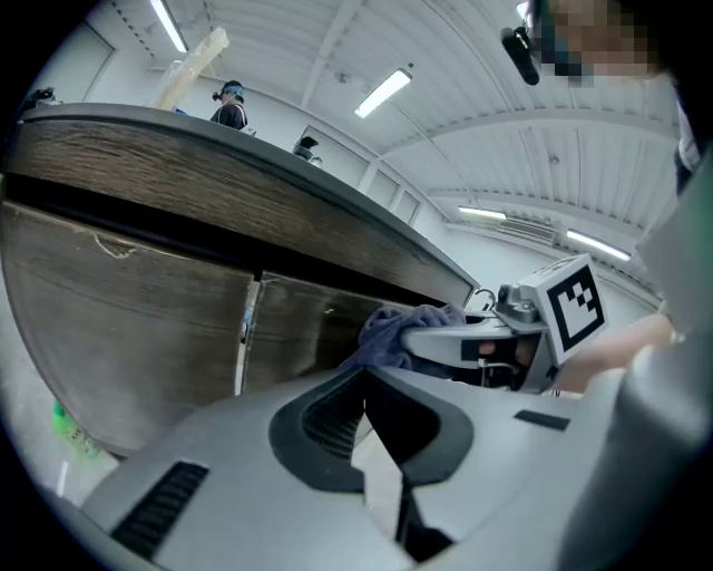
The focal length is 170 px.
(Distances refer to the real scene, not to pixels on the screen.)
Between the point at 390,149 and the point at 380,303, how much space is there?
3.997m

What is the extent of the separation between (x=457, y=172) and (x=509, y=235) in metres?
2.111

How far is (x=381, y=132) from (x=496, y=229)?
3525mm

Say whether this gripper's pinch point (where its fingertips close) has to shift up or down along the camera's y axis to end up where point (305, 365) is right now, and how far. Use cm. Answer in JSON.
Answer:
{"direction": "down", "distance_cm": 4.6}

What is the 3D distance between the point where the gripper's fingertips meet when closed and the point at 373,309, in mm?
98

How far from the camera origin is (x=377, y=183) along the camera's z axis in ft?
12.118

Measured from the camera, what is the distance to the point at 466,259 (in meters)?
4.331

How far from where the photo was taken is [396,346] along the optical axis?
0.542 feet

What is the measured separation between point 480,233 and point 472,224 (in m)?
0.439

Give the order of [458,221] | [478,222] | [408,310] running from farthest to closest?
[458,221]
[478,222]
[408,310]

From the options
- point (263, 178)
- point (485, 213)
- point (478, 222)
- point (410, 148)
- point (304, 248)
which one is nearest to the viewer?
point (263, 178)

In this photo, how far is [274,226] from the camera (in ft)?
0.373

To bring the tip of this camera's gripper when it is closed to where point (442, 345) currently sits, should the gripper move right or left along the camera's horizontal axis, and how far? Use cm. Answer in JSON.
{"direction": "right", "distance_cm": 6.5}

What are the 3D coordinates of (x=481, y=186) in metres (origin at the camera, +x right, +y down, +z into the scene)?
(2.494, -2.015, 2.714)

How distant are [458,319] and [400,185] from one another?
4.655 meters

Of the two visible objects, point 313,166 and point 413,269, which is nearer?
point 313,166

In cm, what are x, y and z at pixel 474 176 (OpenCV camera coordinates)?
(221.8, -210.9, 257.1)

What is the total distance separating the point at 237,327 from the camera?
13.3 cm

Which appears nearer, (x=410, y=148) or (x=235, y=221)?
(x=235, y=221)

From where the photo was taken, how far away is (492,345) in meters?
0.113

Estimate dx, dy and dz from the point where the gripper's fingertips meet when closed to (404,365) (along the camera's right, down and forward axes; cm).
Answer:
(3.6, 2.4, 4.1)

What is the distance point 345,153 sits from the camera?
10.337 ft

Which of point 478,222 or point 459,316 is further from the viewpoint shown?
point 478,222

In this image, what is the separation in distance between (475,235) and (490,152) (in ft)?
9.302

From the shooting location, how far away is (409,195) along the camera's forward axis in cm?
418.0

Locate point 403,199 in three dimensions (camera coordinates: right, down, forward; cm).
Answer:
(118.2, -231.3, 416.3)

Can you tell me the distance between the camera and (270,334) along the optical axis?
152 mm
